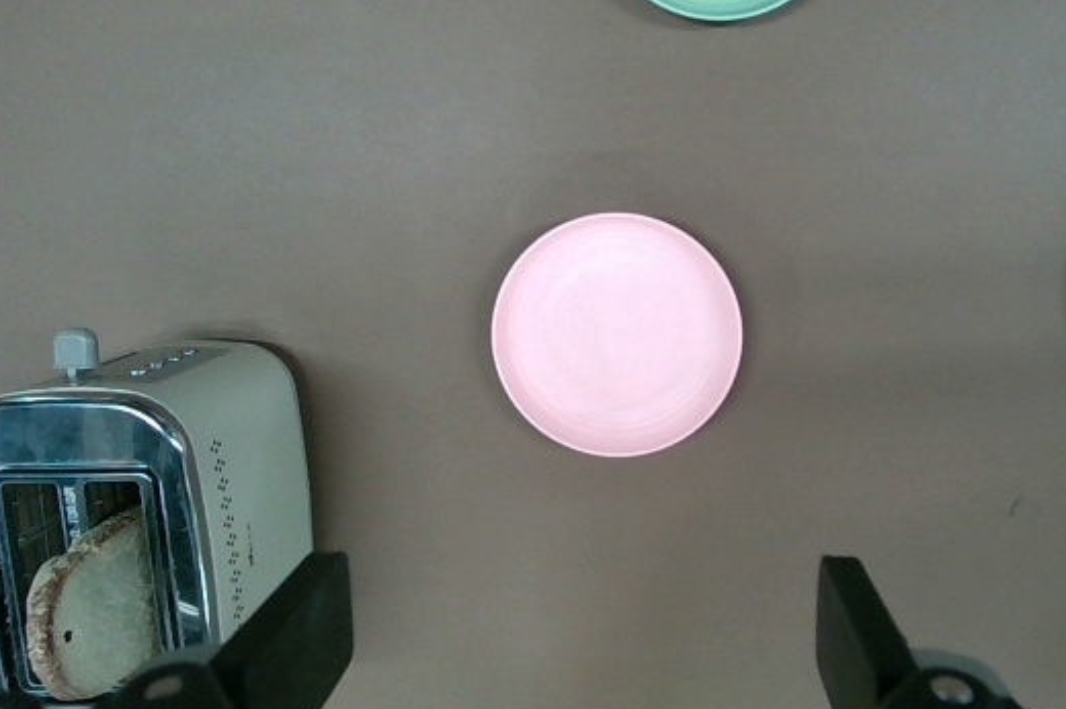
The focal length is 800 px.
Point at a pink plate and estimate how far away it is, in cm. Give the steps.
Pixel: (616, 326)
Edges: (493, 335), (741, 335)
Span in pixels = 741 - 493 = 248 px
Actual span ~ 20.0 cm
Distance = focal length * actual span / span in pixels = 800 * 20.0 / 248 = 64.5 cm
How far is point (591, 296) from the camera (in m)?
0.651
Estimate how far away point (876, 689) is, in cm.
11.4
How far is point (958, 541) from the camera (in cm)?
69.0
